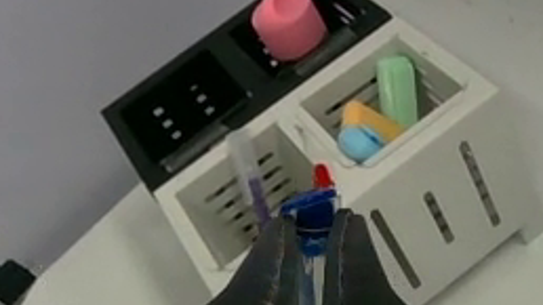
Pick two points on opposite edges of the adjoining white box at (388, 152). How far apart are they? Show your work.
Physical size ≈ 14.9 cm
Opposite edges: (326, 69), (471, 265)
Size in pixels = √((471 - 326)² + (265 - 69)²) = 244 px
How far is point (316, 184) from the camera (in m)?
0.445
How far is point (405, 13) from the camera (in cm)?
74.0
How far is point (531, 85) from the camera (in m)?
0.624
